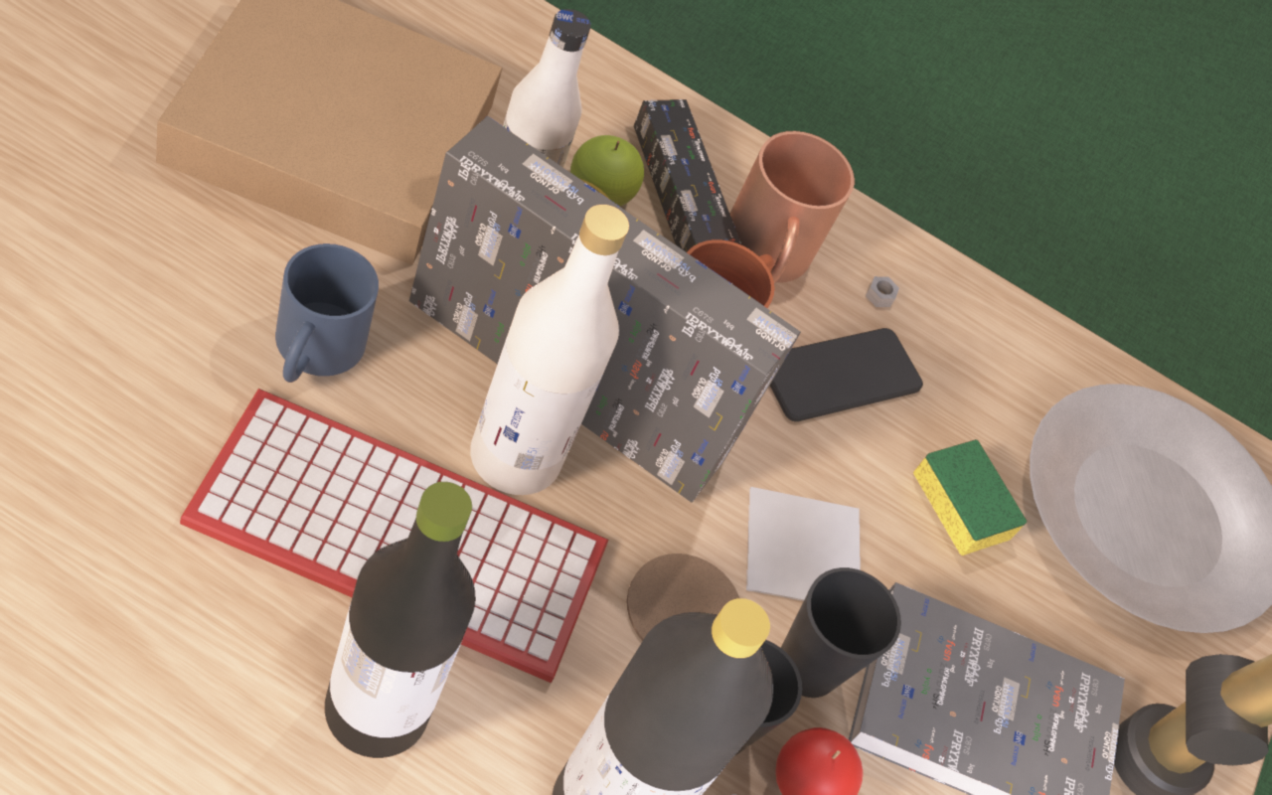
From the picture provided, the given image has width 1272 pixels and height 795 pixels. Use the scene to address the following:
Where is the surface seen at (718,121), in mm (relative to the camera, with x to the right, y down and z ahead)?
(82, -271, 1584)

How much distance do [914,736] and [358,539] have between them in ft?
1.477

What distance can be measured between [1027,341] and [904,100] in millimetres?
1165

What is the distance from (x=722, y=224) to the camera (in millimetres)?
1459

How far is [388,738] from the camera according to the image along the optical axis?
1.112 metres

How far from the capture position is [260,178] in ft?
4.442

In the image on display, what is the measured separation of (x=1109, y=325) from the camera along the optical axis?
245.3 cm

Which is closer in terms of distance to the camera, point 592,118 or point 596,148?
point 596,148

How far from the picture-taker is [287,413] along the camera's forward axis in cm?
125.6

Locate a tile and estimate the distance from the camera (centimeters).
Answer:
(797, 542), 133.2 centimeters

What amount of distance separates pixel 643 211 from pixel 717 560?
14.30 inches

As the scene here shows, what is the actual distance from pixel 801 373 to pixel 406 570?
1.824 feet

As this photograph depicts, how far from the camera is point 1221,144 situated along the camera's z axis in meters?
2.765

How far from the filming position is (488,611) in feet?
3.973

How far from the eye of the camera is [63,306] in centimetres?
127.5

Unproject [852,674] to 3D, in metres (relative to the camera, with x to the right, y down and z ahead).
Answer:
(0.163, 0.208, 1.212)

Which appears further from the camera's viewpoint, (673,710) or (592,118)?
(592,118)

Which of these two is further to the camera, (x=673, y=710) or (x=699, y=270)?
(x=699, y=270)
